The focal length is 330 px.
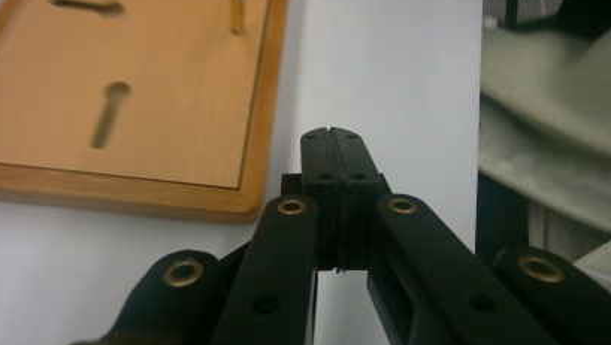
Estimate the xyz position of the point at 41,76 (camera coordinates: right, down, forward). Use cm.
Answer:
(-10.4, -3.8, 12.8)

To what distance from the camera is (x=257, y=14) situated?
0.155 meters

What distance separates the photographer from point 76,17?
14.1 cm

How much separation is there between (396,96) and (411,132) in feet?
0.074

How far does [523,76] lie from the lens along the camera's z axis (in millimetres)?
221

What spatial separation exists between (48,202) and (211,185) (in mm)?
63

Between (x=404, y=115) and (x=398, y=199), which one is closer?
(x=398, y=199)

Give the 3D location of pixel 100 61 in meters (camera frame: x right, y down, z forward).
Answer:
(-0.085, -0.046, 0.133)

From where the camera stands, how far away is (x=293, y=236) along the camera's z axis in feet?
0.220

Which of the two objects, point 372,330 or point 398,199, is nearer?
point 398,199

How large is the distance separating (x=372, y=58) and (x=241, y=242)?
0.403 ft

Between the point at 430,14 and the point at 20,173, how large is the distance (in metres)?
0.225

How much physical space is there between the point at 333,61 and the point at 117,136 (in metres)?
0.112

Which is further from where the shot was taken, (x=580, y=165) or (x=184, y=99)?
(x=580, y=165)

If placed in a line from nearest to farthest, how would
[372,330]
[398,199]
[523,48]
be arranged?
[398,199] → [372,330] → [523,48]

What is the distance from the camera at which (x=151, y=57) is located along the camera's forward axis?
0.137m

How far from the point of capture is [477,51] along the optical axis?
19.6 centimetres

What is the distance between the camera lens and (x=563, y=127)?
0.624ft

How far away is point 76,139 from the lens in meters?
0.120

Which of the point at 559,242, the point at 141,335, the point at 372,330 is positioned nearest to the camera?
the point at 141,335

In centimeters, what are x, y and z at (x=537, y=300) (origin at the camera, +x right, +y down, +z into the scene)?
(3.8, 2.1, 5.3)

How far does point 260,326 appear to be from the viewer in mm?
48

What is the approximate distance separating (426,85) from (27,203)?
19.3cm
